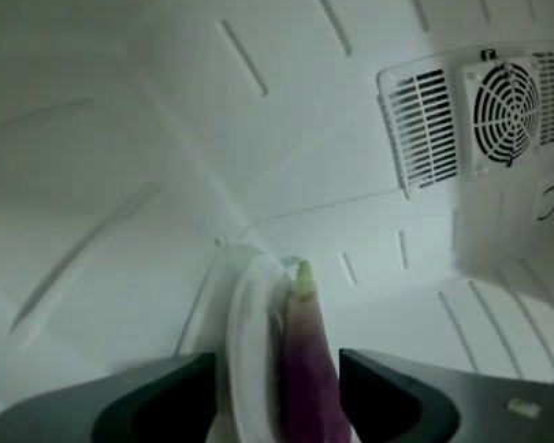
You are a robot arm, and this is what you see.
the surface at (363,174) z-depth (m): 0.158
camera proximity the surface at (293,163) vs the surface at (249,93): surface at (249,93)
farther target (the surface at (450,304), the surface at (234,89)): surface at (450,304)
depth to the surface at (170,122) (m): 0.138
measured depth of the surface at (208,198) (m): 0.157
